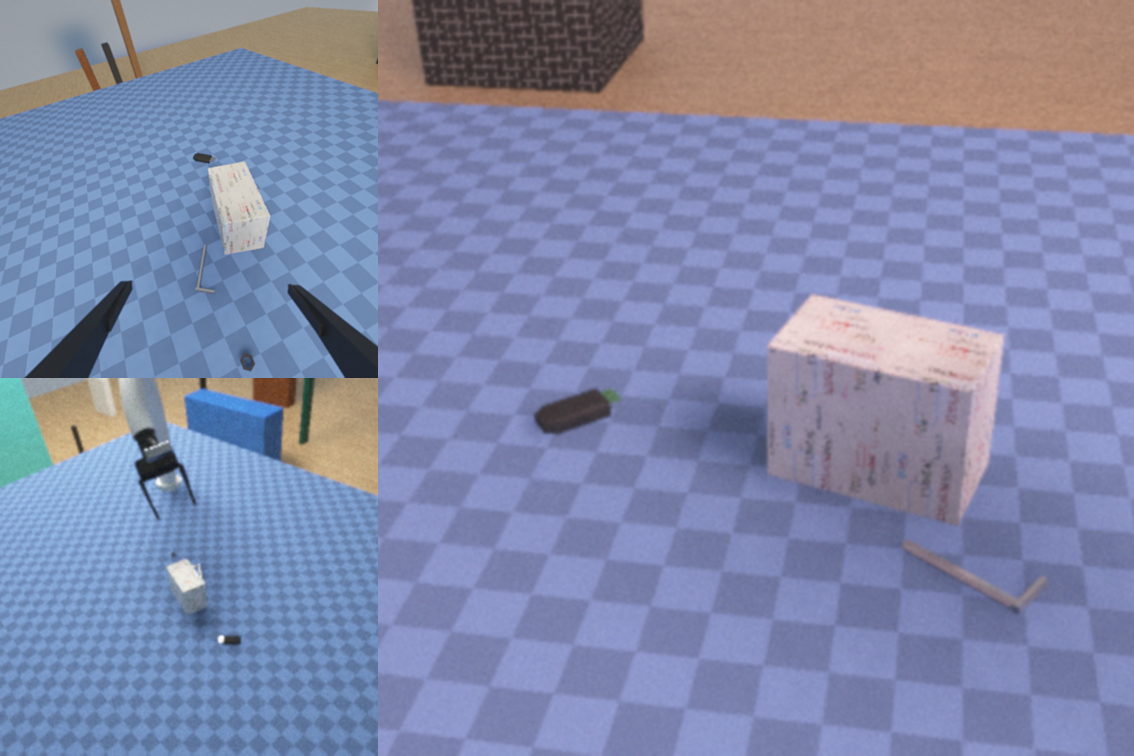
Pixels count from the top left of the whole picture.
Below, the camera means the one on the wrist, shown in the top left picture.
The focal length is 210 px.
| depth at the nut at (252, 360) (millimeters) | 209 |
| spatial distance the box at (238, 208) to the nut at (252, 360) (millimeters) | 155 |
| the hex key at (200, 275) distance to camera (millimeters) | 277 |
